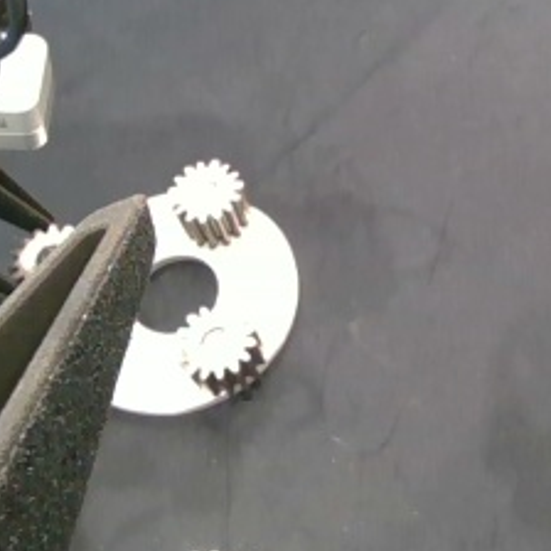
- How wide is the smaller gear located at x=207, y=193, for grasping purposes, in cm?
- 3.7 cm.
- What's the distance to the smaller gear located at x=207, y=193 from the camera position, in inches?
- 17.0 in.
